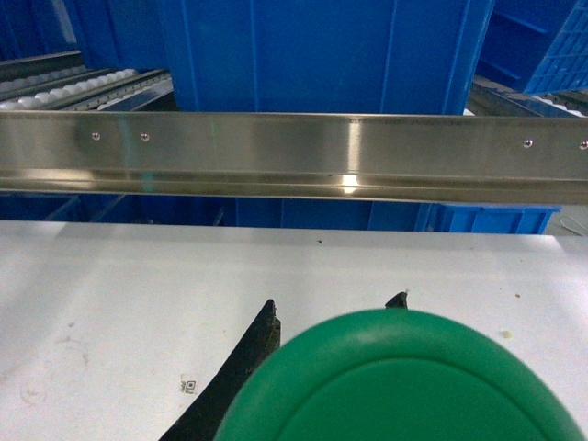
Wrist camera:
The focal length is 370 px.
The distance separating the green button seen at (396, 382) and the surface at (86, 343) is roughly 39.8 cm.
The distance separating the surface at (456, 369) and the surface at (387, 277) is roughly 38.4 cm.
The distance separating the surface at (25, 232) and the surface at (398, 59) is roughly 52.7 cm.
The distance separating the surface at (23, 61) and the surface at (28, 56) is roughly 8.3 cm.
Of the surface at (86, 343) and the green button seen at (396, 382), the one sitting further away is the surface at (86, 343).
